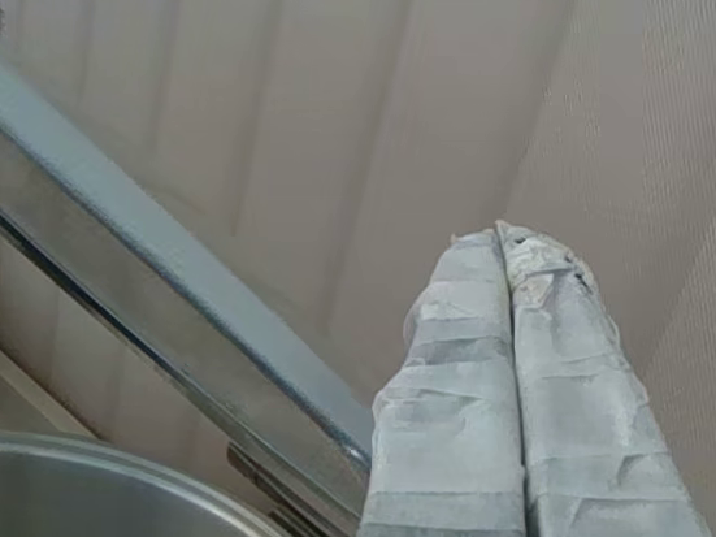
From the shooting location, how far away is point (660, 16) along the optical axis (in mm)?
275

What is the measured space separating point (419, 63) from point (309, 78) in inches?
2.53

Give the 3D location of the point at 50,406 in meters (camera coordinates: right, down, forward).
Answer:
(-0.203, 0.092, 0.571)

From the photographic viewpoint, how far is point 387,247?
1.235ft

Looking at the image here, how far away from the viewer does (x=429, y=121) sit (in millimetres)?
348

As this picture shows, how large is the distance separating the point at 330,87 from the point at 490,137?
0.293ft

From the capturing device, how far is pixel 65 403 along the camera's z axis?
0.58 meters

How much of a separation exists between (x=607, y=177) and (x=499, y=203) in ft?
0.16

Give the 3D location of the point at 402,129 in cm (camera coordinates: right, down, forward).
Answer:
(2.0, -5.9, 35.8)

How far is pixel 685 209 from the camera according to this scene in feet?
0.91

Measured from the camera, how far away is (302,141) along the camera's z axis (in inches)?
15.76

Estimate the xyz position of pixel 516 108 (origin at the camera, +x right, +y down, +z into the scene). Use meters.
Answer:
(0.062, -0.061, 0.318)

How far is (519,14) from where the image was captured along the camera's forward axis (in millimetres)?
311

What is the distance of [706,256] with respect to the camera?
0.28 m

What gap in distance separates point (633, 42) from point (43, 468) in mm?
321

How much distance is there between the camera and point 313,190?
40.2 cm

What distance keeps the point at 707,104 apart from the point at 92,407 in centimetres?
44.1
